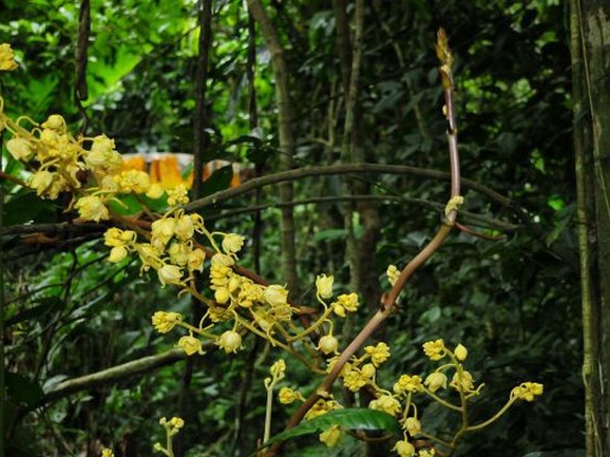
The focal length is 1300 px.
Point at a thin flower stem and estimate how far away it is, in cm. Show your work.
Pixel: (268, 413)
Opposite edges: (265, 442), (271, 382)
Size in the image = sqrt((271 - 265)**2 + (442 - 382)**2) = 60 px
True size ~ 7.1 cm
Depth = focal length * true size / size in the image = 1300 * 7.1 / 60 = 153.8 cm
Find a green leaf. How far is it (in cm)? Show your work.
Pixel: (344, 422)
Opposite edges: (269, 440), (394, 418)
Size in the image = sqrt((394 - 269)**2 + (440 - 418)**2) = 127 px
True size ~ 13.6 cm
Depth = focal length * true size / size in the image = 1300 * 13.6 / 127 = 139.2 cm
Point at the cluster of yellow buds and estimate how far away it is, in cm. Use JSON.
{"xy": [168, 448], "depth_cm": 151.9}
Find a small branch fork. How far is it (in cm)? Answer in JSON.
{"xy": [391, 296], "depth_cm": 159.3}
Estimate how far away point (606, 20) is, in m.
1.91
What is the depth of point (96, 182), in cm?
156.9
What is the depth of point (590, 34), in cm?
193.6
